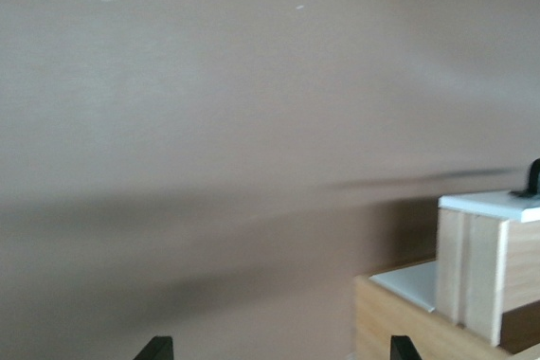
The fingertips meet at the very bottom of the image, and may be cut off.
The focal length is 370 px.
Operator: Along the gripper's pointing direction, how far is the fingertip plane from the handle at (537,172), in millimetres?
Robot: 187 millimetres from the fingertips.
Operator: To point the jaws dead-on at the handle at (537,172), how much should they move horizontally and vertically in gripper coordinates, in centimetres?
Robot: Shift 22.8 centimetres right and 7.7 centimetres up.
